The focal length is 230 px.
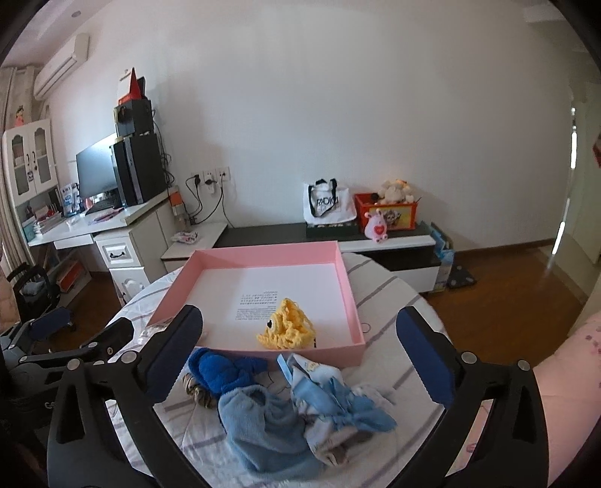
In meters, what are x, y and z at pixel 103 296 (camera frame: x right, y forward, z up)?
(-1.841, 1.584, -0.517)

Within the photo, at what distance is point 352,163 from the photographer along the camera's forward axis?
1359 millimetres

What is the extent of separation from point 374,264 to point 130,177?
132.0cm

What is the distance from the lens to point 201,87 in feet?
3.67

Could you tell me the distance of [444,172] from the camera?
1357mm

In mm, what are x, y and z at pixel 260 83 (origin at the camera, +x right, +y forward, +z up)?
(-214, 1130, 939)

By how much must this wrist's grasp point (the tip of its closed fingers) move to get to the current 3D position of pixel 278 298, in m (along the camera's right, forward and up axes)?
(-0.032, 0.259, -0.060)

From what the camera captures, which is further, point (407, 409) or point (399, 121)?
point (399, 121)

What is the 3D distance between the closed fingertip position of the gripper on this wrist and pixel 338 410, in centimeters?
10.5

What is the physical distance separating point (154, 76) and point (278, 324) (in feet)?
5.72

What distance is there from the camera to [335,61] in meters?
1.06

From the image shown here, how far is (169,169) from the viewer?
1352 millimetres

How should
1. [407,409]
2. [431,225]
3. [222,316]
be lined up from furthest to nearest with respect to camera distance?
[431,225]
[222,316]
[407,409]

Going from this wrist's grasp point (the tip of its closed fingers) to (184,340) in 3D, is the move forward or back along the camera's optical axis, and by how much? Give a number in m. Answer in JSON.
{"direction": "back", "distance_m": 0.044}

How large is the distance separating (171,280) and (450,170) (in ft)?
5.75

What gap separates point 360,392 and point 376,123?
1446mm

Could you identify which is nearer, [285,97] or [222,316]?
[222,316]

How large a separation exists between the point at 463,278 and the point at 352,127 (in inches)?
53.75

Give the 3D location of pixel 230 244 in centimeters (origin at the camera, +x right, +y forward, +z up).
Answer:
(-39.2, 132.9, -1.7)

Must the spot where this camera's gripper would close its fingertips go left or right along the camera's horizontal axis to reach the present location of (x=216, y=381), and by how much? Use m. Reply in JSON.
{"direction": "left", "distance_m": 0.087}

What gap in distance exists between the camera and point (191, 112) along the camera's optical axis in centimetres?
119.0

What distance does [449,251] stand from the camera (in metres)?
1.22

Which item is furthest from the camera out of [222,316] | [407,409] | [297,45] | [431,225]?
[431,225]

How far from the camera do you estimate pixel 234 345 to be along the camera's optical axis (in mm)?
299

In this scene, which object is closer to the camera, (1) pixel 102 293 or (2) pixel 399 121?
(2) pixel 399 121

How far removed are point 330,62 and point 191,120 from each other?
3.065 ft

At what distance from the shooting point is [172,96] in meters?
1.13
